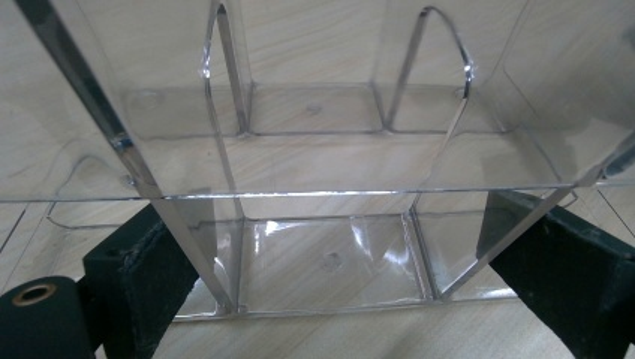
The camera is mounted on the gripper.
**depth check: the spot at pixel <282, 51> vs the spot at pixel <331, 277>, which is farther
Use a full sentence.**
Between the spot at pixel <282, 51> and the spot at pixel <331, 277>, the greater distance from the camera belongs to the spot at pixel <282, 51>.

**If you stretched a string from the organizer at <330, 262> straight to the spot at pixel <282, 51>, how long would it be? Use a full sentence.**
The distance separating the organizer at <330, 262> and the spot at pixel <282, 51> is roughly 177 mm.

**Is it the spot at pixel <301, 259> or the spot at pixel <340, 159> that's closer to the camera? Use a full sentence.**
Weighing the spot at pixel <301, 259> against the spot at pixel <340, 159> for camera distance, the nearer is the spot at pixel <301, 259>.

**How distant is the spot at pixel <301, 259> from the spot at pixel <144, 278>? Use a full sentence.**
The segment joining the spot at pixel <144, 278> and the spot at pixel <301, 259> has a length of 78 mm.

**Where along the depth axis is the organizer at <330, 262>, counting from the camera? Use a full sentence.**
In camera coordinates, the organizer at <330, 262> has a depth of 135 mm.

